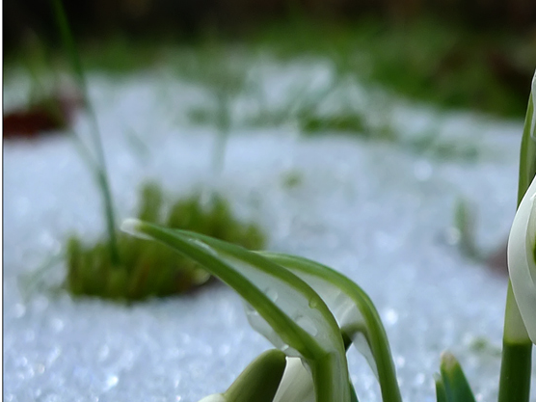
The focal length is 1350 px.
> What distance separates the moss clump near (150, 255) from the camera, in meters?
0.306 m.
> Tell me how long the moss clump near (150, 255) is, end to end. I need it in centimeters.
4.5 cm.
